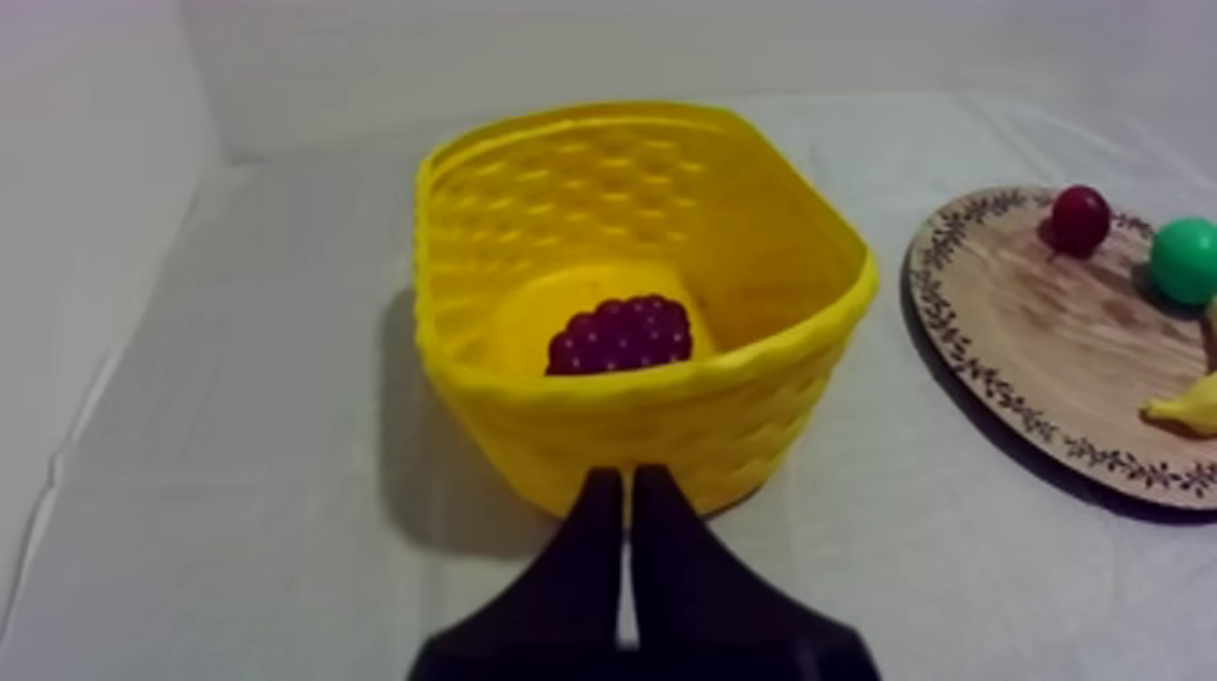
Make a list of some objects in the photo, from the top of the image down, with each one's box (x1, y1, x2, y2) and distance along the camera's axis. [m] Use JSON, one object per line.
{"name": "yellow plastic basket", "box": [415, 103, 878, 516], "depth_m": 0.436}
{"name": "red ball", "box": [1045, 185, 1112, 259], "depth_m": 0.435}
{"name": "round wooden plate", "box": [907, 187, 1217, 509], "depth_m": 0.382}
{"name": "green ball", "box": [1150, 217, 1217, 306], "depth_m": 0.378}
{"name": "purple toy grapes", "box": [545, 295, 692, 375], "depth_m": 0.350}
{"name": "yellow toy banana", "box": [1145, 301, 1217, 436], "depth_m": 0.309}

